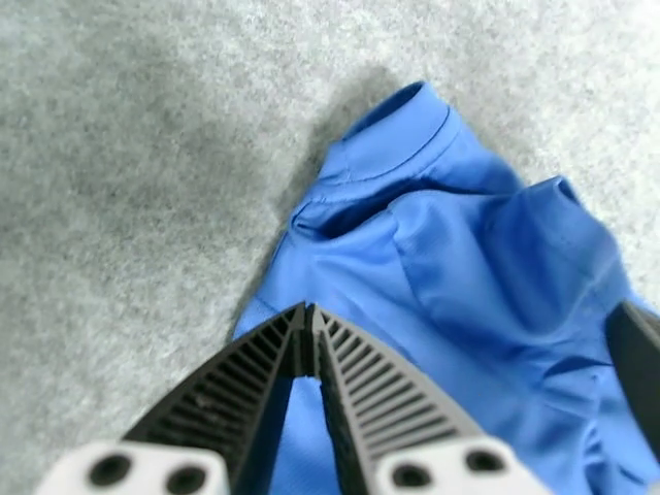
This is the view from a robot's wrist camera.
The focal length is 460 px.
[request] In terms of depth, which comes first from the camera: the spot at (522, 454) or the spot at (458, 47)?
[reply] the spot at (522, 454)
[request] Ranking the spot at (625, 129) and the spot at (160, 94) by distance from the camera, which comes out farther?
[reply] the spot at (625, 129)
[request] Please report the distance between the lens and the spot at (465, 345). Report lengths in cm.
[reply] 17.9 centimetres
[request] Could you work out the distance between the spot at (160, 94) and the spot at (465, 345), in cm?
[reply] 15.5 centimetres
